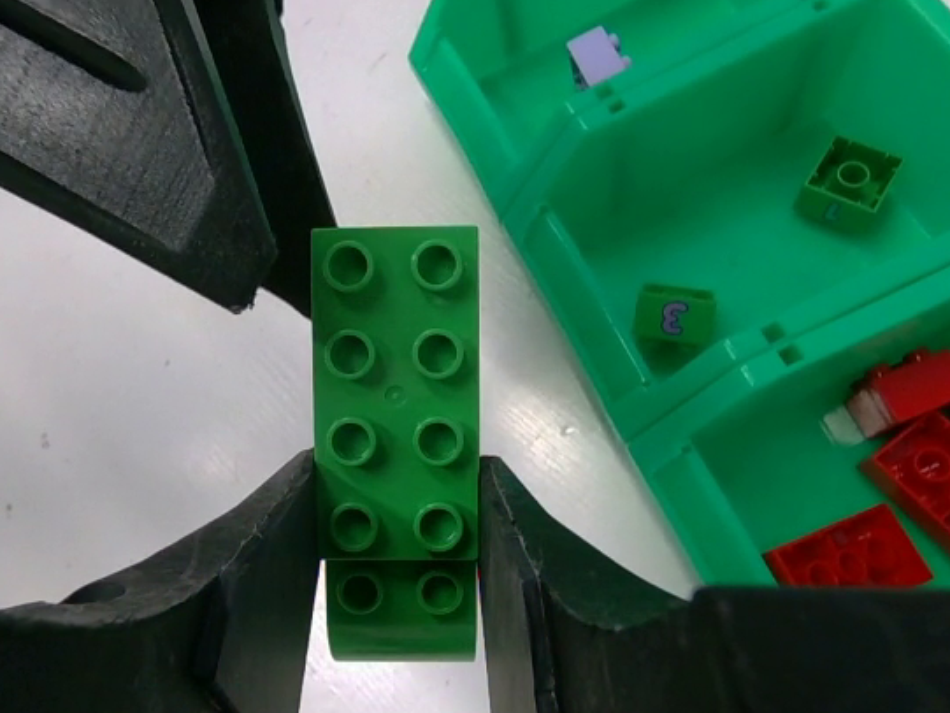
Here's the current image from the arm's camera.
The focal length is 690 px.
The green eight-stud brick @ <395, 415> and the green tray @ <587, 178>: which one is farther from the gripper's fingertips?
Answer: green tray
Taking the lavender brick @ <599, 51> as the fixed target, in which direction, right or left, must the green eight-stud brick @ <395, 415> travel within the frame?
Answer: right
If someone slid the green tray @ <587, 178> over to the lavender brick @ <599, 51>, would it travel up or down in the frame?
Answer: up
